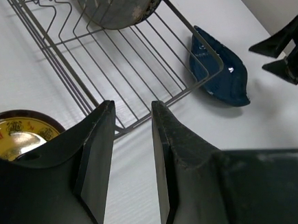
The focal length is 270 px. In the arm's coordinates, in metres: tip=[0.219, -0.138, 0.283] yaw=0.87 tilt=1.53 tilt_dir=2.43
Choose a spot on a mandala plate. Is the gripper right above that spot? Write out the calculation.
Mandala plate: at (10, 133)
Going straight down, the gripper lands at: (62, 202)
Gap right in the picture ≈ -0.087 m
Gap up in the picture ≈ 0.083 m
Picture right, in the arm's axes = (cos(yaw), sin(yaw)) = (cos(0.87), sin(0.87)) = (0.645, 0.764)
Picture up, in the arm's axes = (-sin(yaw), cos(yaw)) = (-0.764, 0.645)
Move = gap right * picture right + gap up * picture up = -0.087 * (0.645, 0.764) + 0.083 * (-0.764, 0.645) = (-0.120, -0.013) m
Target = tip + move = (0.219, -0.138) + (-0.120, -0.013) = (0.099, -0.151) m
Distance to move = sqrt((-0.120)^2 + (-0.013)^2) = 0.121 m
Lined up (within 0.02 m)? 0.121 >= 0.02, so no
